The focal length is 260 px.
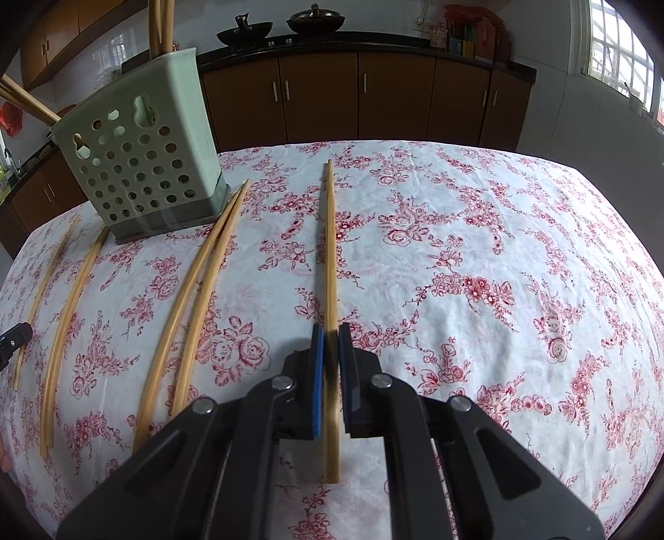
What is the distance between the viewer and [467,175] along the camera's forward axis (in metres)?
0.241

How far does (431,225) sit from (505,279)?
0.070m

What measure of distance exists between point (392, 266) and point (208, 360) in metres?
0.123

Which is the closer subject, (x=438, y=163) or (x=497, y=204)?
(x=497, y=204)

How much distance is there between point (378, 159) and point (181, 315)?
0.237 meters

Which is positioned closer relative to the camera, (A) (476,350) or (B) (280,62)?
(A) (476,350)

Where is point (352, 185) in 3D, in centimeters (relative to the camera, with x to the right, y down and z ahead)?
(1.8, -7.6, 22.1)

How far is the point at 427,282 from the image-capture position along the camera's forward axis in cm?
15.0

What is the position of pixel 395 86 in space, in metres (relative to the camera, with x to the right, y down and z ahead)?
(0.319, -0.922, 1.023)

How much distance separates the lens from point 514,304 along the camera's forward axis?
0.444 feet

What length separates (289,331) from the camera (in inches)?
5.19

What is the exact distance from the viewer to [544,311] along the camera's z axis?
0.130 metres

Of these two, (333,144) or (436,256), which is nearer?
(436,256)

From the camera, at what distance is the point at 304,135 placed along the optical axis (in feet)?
3.940

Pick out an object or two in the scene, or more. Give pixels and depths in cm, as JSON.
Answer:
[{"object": "green holder", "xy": [140, 157], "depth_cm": 13.5}]

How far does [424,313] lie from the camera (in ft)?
0.446

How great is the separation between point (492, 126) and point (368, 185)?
62.46 inches

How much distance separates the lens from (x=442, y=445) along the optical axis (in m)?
0.061
